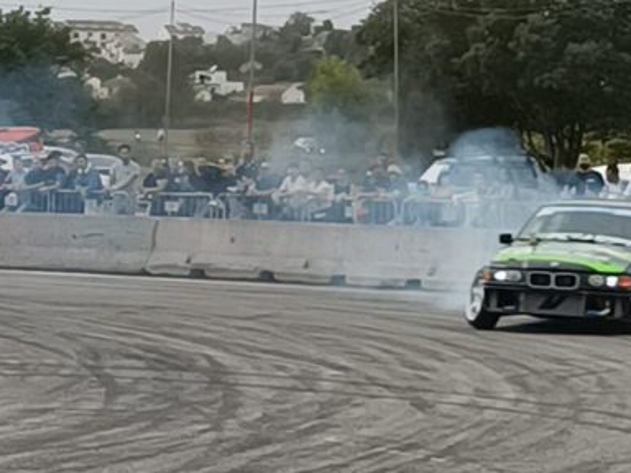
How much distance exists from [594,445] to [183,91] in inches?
2383

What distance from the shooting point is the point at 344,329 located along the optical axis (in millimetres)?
19448

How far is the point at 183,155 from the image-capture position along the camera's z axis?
67.9 metres

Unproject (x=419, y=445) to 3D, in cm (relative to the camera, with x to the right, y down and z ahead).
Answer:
(60, 121, 1153)

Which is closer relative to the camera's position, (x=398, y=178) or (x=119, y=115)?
(x=398, y=178)

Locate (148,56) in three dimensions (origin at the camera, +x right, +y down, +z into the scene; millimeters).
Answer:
(-6350, -6852, 76029)

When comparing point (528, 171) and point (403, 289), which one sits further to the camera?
point (528, 171)

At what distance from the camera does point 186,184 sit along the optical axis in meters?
35.2

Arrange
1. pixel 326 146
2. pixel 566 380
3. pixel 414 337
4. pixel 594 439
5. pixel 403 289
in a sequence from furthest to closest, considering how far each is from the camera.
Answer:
pixel 326 146 > pixel 403 289 > pixel 414 337 > pixel 566 380 > pixel 594 439

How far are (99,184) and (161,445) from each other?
23804 millimetres

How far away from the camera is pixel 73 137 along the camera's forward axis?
7958 cm

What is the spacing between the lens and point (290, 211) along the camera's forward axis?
108 feet

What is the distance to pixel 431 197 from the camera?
104 ft

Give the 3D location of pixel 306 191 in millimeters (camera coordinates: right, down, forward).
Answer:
(-151, -754, 33261)

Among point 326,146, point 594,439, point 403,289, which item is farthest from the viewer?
point 326,146

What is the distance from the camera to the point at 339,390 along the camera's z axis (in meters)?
14.3

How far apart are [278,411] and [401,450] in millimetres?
1868

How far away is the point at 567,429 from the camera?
40.5 feet

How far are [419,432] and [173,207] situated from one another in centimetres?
2294

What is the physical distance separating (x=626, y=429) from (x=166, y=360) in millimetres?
4976

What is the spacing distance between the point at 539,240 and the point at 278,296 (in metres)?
4.94

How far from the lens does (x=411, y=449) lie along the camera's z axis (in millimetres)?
11386

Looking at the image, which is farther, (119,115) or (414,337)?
(119,115)
